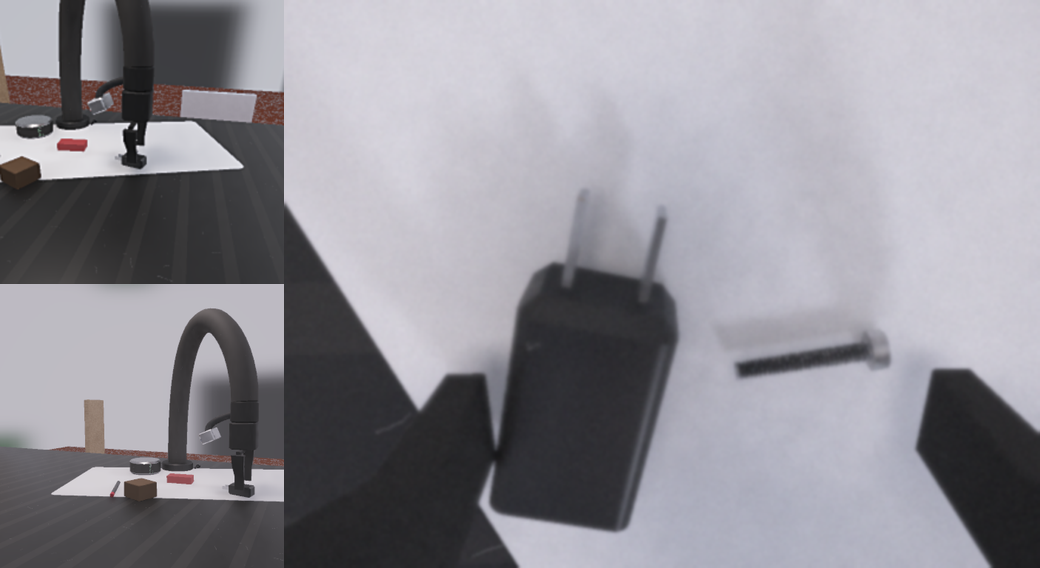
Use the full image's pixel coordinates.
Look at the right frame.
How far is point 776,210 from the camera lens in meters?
0.105

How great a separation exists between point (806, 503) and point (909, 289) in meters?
0.054

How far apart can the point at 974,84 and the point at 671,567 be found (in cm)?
11.8

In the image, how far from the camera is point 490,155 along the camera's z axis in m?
0.100

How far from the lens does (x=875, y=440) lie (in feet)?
0.410

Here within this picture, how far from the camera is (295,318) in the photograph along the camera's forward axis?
0.112 meters

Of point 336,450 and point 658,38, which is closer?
point 658,38

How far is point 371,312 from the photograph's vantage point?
11.1cm

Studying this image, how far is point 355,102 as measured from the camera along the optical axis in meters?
0.097

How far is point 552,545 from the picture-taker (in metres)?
0.135

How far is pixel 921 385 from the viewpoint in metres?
0.120

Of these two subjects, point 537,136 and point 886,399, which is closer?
point 537,136

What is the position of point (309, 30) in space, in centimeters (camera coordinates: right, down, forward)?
(-5.5, -4.0, 9.2)

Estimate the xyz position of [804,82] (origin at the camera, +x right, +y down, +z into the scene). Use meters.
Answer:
(0.023, -0.033, 0.097)

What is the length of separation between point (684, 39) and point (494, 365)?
7.0 centimetres

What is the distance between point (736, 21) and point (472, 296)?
0.067m
